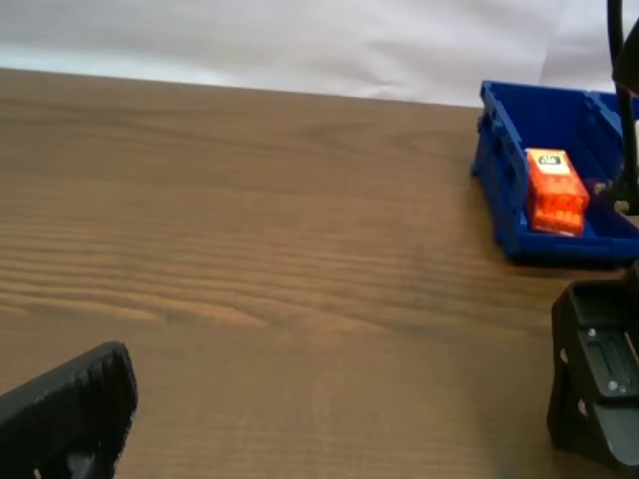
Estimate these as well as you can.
The lateral offset of the orange candy from the gripper fingertips is 0.116 metres to the right.
